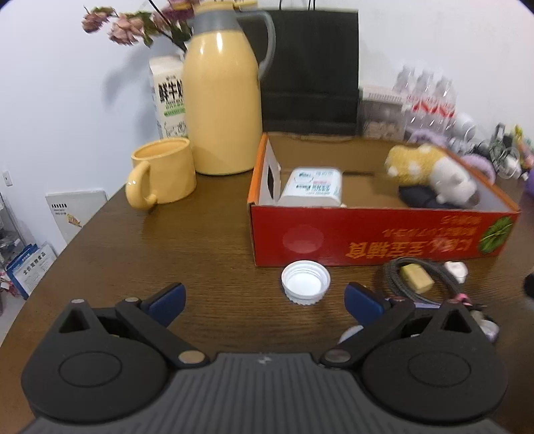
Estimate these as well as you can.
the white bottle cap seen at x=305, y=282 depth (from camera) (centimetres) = 20
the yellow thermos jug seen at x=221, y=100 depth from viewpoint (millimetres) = 349
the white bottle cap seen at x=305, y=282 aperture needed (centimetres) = 4
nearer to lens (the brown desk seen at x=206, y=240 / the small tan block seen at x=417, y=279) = small tan block
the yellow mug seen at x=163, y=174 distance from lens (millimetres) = 322
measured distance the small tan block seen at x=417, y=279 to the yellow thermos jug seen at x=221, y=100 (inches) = 14
